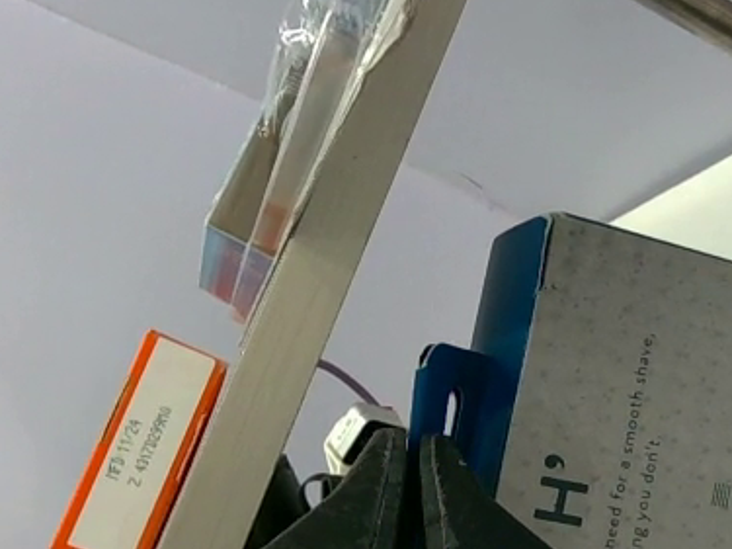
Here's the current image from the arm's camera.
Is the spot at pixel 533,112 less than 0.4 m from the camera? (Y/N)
N
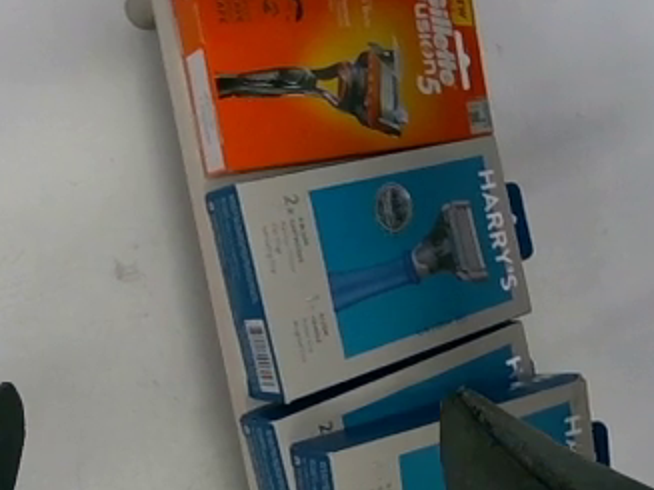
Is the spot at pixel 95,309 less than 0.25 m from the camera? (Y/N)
N
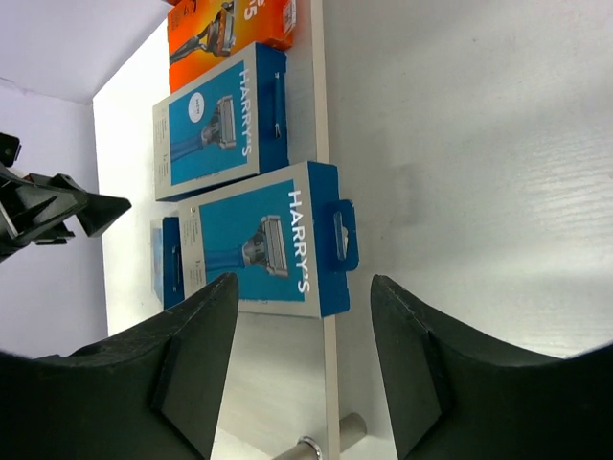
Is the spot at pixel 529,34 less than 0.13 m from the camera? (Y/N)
N
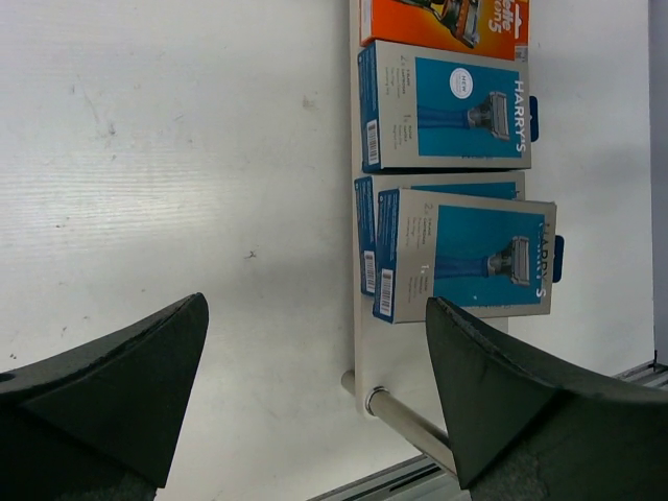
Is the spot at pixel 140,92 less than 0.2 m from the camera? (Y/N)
N
